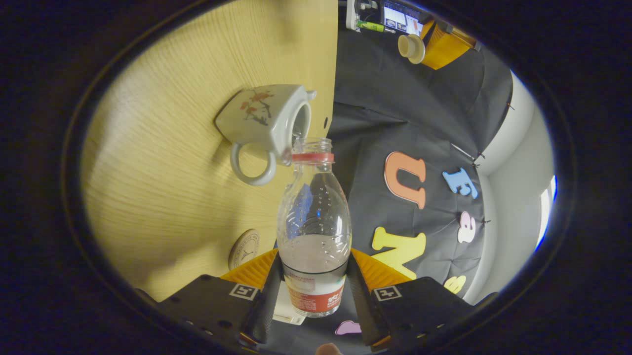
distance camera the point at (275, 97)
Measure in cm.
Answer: Around 12.0 cm.
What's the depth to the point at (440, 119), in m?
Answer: Around 0.789 m.
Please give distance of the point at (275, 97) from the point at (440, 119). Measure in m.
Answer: Around 1.206 m.
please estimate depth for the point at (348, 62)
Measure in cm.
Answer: Around 65.4 cm.
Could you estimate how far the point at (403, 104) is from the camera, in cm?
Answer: Around 83.0 cm.
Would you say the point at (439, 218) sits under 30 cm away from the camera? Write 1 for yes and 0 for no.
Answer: 0
